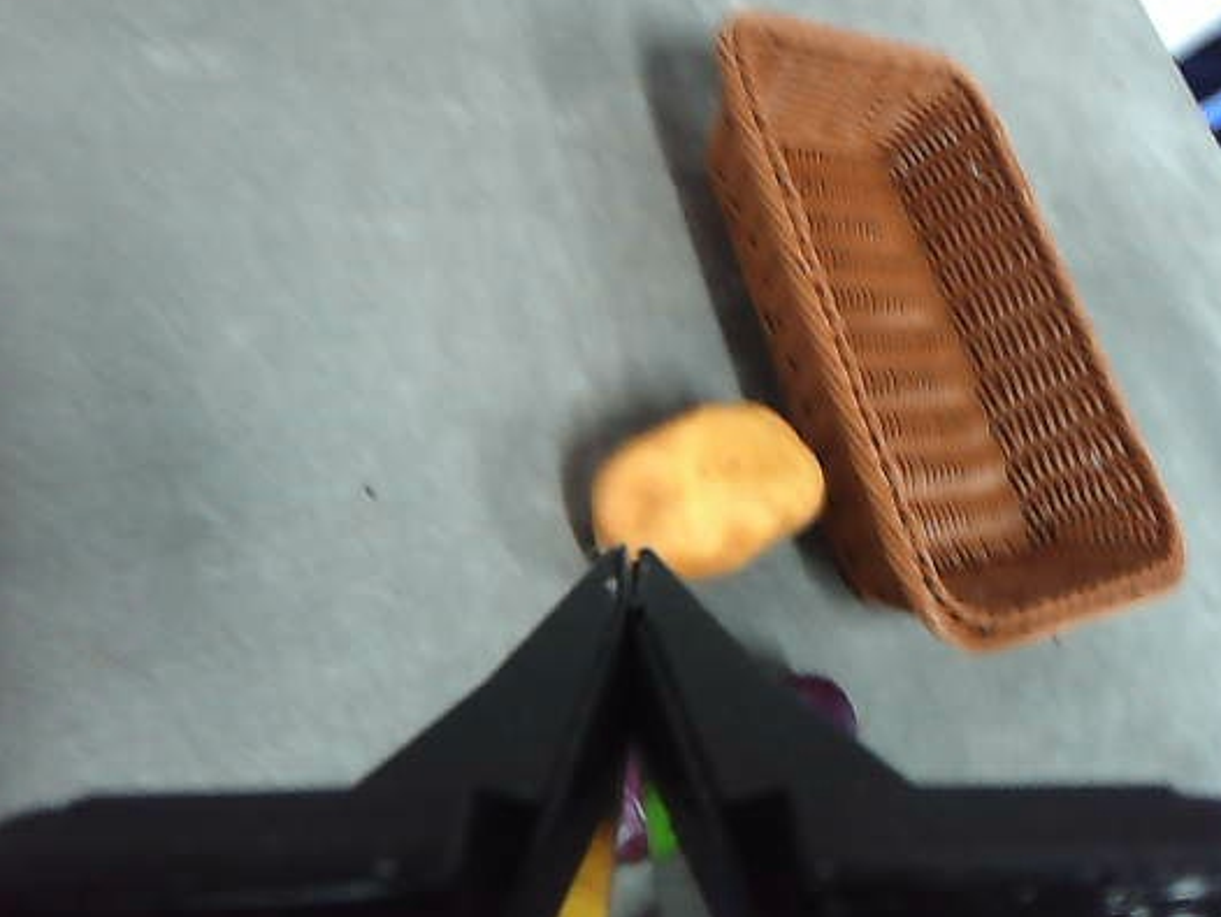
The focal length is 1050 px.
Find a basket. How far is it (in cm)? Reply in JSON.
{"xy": [936, 328], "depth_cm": 54.1}
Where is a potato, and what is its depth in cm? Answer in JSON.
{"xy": [709, 488], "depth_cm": 34.9}
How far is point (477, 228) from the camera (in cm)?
41.1
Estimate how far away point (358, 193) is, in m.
0.39
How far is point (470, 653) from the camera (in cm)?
33.5
